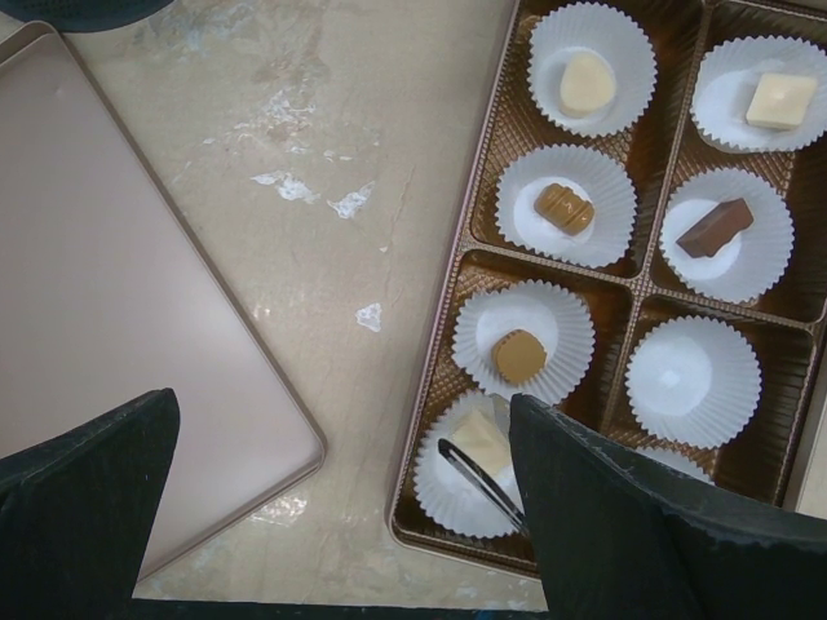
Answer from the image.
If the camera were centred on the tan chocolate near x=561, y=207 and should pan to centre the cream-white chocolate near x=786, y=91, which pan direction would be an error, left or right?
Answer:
Left.
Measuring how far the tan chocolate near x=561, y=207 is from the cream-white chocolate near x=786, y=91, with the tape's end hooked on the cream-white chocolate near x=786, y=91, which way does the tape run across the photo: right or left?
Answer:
Left.
